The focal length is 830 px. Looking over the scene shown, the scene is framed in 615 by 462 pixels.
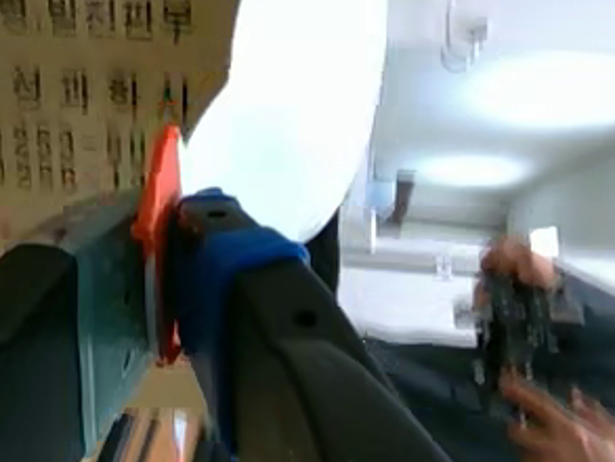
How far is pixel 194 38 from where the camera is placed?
0.152 metres

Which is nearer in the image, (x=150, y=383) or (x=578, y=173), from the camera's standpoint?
(x=150, y=383)

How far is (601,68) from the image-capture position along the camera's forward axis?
2696mm

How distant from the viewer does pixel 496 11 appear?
272.1 cm

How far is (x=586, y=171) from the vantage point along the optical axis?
9.224ft

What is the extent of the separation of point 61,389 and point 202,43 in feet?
0.272

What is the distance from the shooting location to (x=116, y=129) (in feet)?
0.535

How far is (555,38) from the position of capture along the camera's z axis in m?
2.704

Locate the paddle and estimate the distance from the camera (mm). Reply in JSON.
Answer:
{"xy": [294, 59], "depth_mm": 157}

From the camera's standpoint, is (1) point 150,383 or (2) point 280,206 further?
(1) point 150,383

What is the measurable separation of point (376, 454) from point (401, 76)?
2.793 meters

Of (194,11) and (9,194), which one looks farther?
(9,194)

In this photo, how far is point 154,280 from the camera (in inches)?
4.13

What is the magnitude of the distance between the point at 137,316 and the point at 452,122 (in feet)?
9.173

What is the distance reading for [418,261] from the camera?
265.2cm

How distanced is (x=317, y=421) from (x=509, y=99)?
2.832 meters

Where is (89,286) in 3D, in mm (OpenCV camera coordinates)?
(-25, 6, 91)

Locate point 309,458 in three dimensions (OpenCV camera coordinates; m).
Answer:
(0.000, 0.019, 0.069)
